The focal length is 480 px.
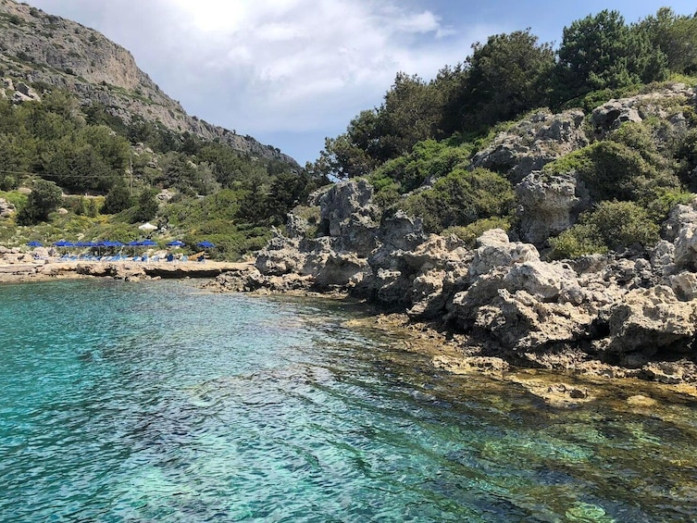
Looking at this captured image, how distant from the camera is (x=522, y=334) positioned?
14899 mm

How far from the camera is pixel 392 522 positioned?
272 inches

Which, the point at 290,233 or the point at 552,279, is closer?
the point at 552,279

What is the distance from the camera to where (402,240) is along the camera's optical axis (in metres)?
29.1

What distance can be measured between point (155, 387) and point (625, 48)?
42.9m

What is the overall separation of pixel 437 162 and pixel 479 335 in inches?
1062

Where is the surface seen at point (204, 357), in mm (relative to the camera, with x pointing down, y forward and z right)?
(3210, 16125, -4816)

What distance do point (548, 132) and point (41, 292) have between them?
34.1m

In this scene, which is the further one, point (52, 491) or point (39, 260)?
point (39, 260)

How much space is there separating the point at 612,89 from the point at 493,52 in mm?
13502

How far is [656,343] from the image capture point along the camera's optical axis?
13.3 metres

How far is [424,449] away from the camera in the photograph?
30.1 ft

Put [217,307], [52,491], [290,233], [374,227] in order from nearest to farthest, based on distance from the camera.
[52,491], [217,307], [374,227], [290,233]

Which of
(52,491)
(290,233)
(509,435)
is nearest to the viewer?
(52,491)

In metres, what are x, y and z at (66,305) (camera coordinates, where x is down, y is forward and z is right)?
(2.42, 26.34, -15.38)

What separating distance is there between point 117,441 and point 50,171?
80.2 metres

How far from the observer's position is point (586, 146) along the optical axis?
27422mm

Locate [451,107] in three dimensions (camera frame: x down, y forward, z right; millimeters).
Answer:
(-17001, 53500, 11366)

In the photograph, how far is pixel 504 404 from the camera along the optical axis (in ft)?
36.7

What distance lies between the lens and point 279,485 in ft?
26.3

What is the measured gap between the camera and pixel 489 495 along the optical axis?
24.6 feet

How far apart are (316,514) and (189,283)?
3448 cm
